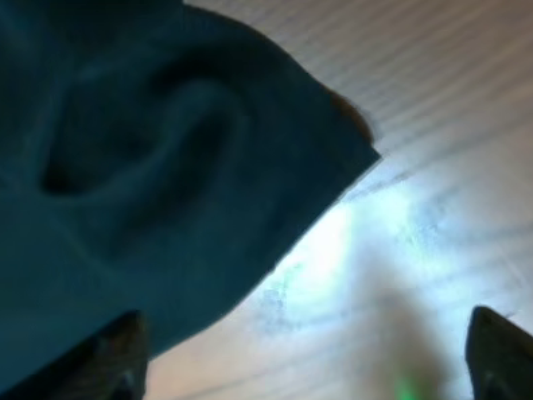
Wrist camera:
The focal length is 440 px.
is the dark fabric @ [117, 151] more right than the gripper fingers
Return a boolean.
=> False
Teleop check — nudging the hand 0.04 meters forward, would it still be short of the dark fabric @ [117, 151]? Return a boolean.
=> True
What vertical correction in the tool frame aligns the tool tip with the dark fabric @ [117, 151]?
=> Should be 0.011 meters up.
